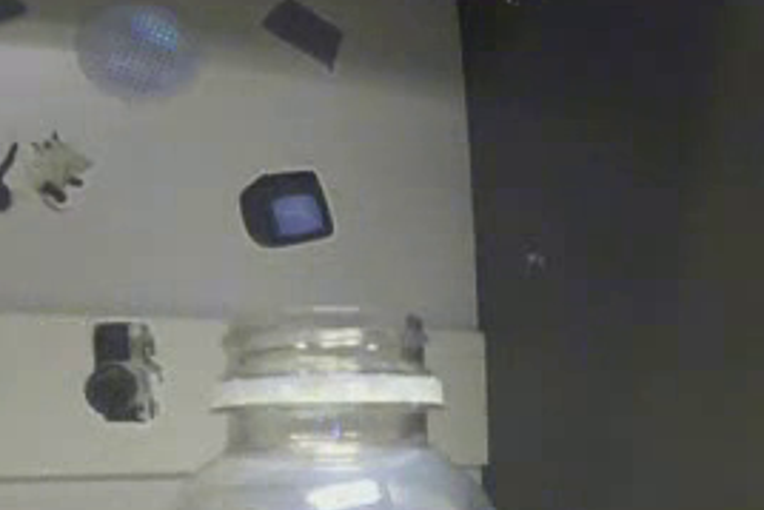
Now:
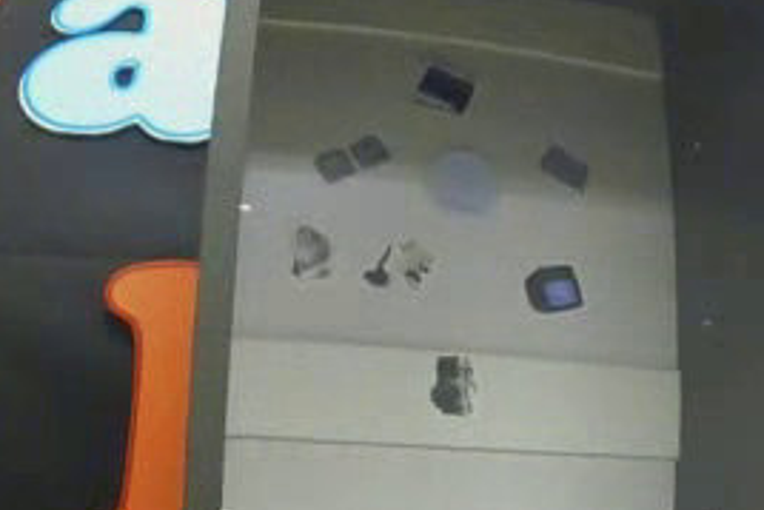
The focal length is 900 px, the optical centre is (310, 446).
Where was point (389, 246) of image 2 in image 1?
[14, 146]
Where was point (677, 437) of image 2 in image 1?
[485, 434]
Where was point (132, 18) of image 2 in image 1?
out of view
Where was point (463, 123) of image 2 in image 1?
out of view
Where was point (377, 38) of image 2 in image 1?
out of view
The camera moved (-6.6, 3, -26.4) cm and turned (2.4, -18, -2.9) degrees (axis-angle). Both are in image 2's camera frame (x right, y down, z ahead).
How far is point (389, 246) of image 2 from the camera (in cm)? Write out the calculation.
In image 1: (14, 146)
Lens distortion: too large to triangulate
Depth ≈ 66.0 cm
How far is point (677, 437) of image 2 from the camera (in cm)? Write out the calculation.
In image 1: (485, 434)
Lens distortion: too large to triangulate
Depth ≈ 66.0 cm
